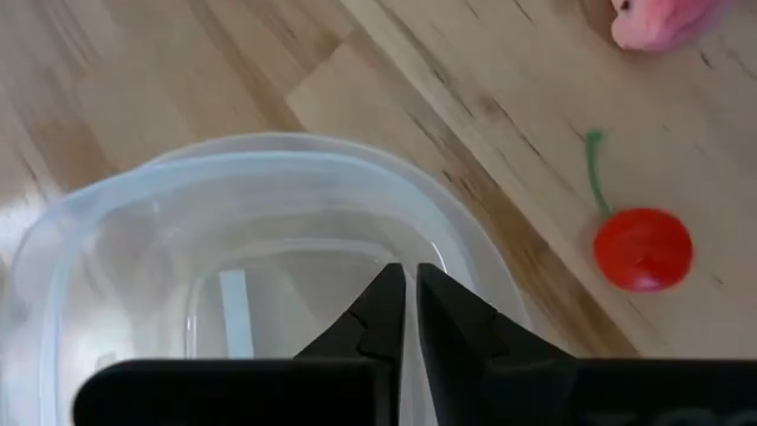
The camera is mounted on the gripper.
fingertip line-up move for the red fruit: 65 mm to the right, 11 mm up
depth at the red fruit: 109 mm
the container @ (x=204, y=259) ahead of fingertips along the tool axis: 47 mm
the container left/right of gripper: left
